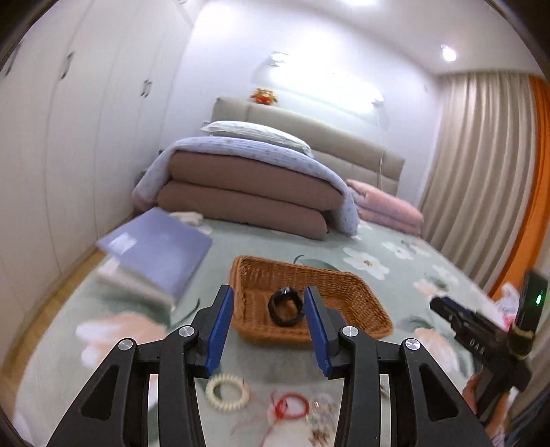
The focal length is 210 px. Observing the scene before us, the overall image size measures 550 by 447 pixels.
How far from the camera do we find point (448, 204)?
1531mm

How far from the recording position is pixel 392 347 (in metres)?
0.06

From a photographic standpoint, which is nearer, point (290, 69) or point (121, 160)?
point (121, 160)

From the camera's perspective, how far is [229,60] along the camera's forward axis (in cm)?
141.3

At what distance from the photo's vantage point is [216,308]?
9.3 cm

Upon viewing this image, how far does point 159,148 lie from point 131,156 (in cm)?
49.7

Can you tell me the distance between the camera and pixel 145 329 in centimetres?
25.3

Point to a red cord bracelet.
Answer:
[292,406]

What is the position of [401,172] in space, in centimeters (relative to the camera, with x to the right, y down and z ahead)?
(142.4, -68.7, 191.7)

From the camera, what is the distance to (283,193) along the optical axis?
69.6cm

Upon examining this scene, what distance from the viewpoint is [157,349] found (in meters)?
0.06

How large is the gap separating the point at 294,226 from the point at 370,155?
1462mm

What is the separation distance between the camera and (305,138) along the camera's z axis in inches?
63.17

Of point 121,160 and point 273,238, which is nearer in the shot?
point 273,238

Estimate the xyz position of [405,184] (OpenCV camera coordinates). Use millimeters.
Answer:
(1519, -570, 2004)

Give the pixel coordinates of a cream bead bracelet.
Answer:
[227, 392]

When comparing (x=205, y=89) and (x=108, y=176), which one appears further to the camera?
(x=205, y=89)

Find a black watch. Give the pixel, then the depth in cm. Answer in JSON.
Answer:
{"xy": [286, 307], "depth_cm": 36.2}

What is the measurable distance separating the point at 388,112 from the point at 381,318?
220.0 centimetres

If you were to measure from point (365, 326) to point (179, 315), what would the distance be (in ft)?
1.10

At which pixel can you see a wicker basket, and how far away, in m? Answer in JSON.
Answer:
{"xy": [358, 304], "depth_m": 0.400}

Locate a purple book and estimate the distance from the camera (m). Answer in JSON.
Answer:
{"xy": [158, 251], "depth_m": 0.371}
